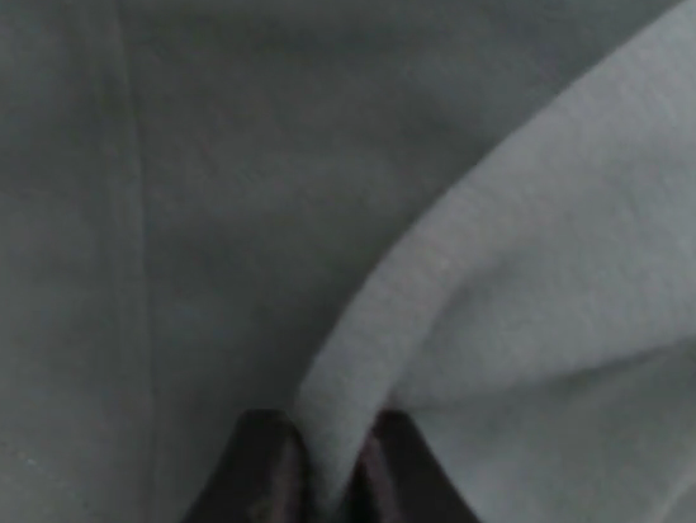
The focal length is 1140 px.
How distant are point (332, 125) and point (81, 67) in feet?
0.139

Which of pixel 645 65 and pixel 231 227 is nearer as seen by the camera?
pixel 645 65

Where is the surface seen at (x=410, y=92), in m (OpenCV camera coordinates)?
(0.010, -0.028, 0.188)

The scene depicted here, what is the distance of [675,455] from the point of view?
0.207 m

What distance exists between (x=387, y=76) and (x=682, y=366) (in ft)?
0.234

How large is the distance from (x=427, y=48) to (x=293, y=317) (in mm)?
53

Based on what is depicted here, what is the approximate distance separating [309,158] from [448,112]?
0.95 inches

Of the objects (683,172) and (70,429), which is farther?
(70,429)

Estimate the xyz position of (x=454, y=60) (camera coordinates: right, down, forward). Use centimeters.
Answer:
(1.7, -3.3, 18.6)

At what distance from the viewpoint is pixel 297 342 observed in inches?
8.06

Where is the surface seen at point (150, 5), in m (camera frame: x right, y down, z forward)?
(-0.032, -0.041, 0.180)

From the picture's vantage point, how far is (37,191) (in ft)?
0.643

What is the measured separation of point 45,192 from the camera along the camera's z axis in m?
0.196

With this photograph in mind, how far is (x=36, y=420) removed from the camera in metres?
0.214

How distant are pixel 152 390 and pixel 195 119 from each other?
0.175 feet

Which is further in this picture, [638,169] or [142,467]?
[142,467]

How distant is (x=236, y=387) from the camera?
0.209 metres

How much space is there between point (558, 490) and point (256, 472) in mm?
109

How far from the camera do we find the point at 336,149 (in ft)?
0.626

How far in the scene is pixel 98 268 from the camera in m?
0.202

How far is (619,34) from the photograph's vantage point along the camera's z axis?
0.594ft
